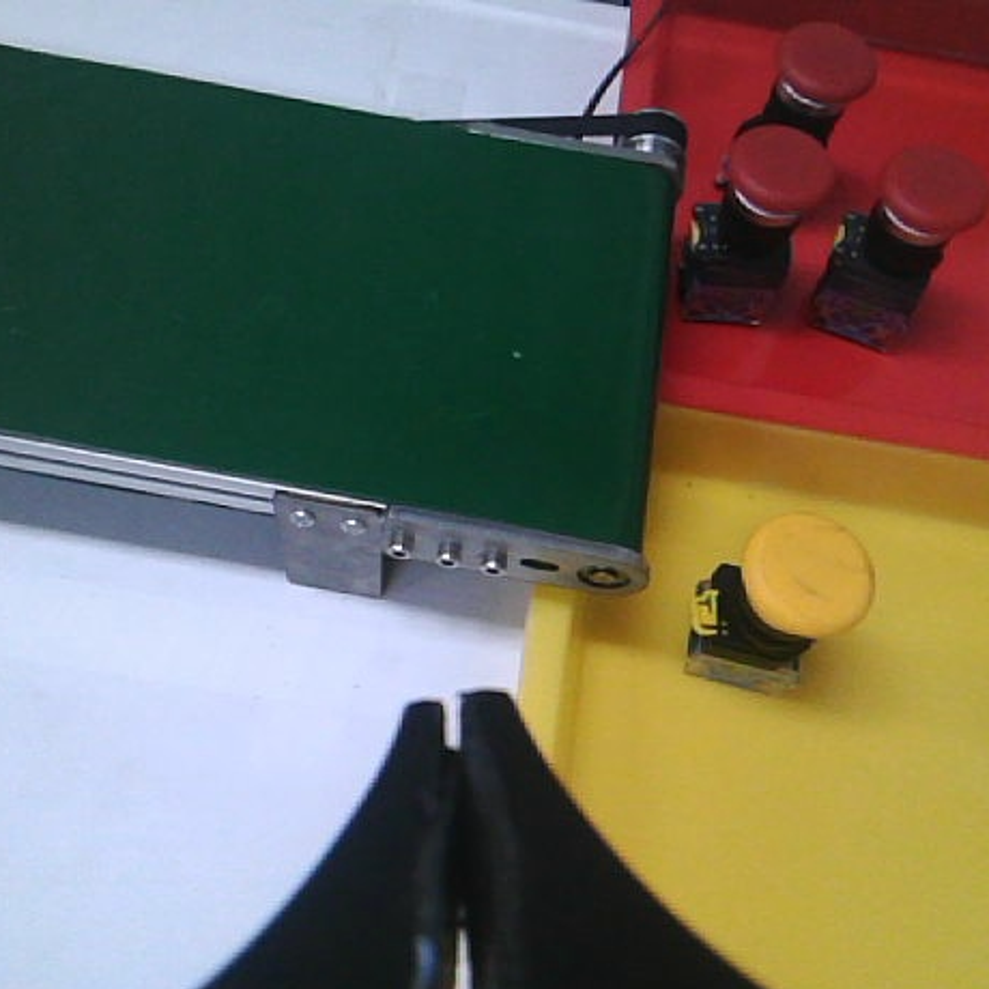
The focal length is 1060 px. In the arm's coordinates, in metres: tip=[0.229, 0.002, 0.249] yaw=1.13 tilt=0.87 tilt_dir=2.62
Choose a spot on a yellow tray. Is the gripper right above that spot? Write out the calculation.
Yellow tray: at (972, 863)
Spot straight below the gripper: (410, 974)
Error right in the picture ≈ 0.180 m
Error up in the picture ≈ 0.032 m
Picture right, in the arm's axes = (cos(yaw), sin(yaw)) = (cos(1.13), sin(1.13)) = (0.427, 0.904)
Picture up, in the arm's axes = (-sin(yaw), cos(yaw)) = (-0.904, 0.427)
Move = error right · picture right + error up · picture up = 0.180 · (0.427, 0.904) + 0.032 · (-0.904, 0.427) = (0.048, 0.176) m
Goal = tip + move = (0.229, 0.002) + (0.048, 0.176) = (0.277, 0.178) m
Length of the move = √(0.048² + 0.176²) = 0.182 m
Lined up (within 0.02 m)? 0.182 ≥ 0.02, so no
